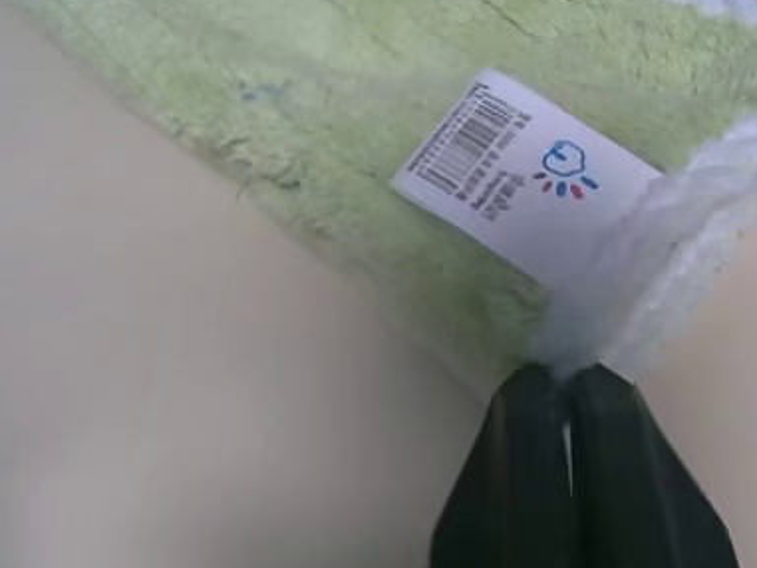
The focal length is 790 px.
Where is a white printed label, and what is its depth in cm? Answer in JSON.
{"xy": [517, 171], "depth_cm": 14.9}
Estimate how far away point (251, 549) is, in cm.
15.1
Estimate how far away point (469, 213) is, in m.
0.15
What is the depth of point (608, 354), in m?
0.13
